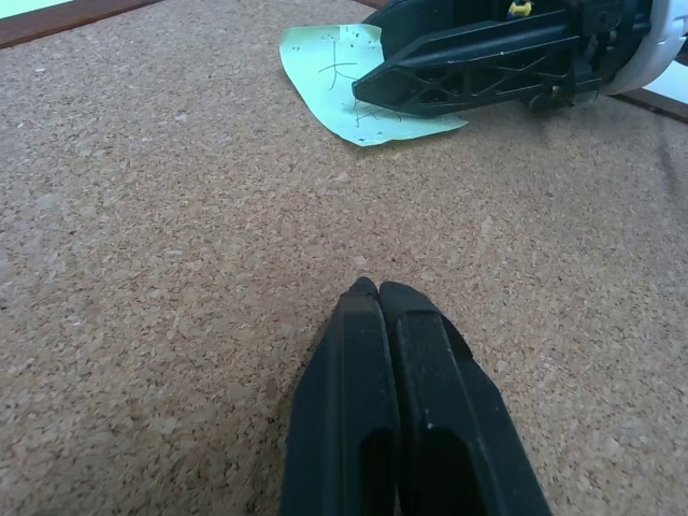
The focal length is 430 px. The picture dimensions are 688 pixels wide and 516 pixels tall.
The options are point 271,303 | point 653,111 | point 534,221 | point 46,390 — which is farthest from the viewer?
point 653,111

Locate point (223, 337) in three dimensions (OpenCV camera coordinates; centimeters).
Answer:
(-2.7, 1.7, 9.5)

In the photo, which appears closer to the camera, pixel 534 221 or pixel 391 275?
pixel 391 275

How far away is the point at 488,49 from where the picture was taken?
145 mm

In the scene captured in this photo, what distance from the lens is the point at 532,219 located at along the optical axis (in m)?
0.14

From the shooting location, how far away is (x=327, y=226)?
4.82 inches

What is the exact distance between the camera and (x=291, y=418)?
6.5cm

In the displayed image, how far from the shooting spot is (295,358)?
9.4cm

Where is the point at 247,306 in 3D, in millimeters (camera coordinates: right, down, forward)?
(-23, 11, 101)

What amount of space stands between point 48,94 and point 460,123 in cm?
14.9

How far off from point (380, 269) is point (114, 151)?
0.09m

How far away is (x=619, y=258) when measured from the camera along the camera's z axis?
0.436 ft

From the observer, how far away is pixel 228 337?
0.312 ft

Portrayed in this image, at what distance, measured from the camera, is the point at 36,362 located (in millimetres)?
85

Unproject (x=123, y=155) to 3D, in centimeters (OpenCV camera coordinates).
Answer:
(-6.7, -3.2, 12.9)

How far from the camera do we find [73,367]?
0.281 feet

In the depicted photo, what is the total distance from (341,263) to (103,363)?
0.06 meters

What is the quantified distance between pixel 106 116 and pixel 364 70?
0.329 feet

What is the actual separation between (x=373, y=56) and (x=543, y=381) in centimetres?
14.5

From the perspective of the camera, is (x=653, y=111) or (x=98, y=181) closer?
(x=98, y=181)

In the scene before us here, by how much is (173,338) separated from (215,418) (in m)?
0.02

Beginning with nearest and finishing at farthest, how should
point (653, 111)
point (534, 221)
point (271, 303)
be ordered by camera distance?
point (271, 303), point (534, 221), point (653, 111)
